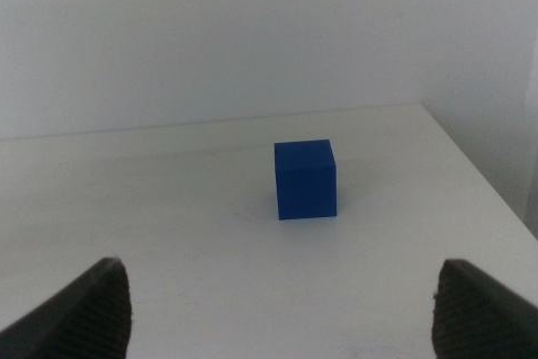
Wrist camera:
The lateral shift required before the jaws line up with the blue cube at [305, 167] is 3.3 centimetres to the right.
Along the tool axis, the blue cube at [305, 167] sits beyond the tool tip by 29.9 centimetres.
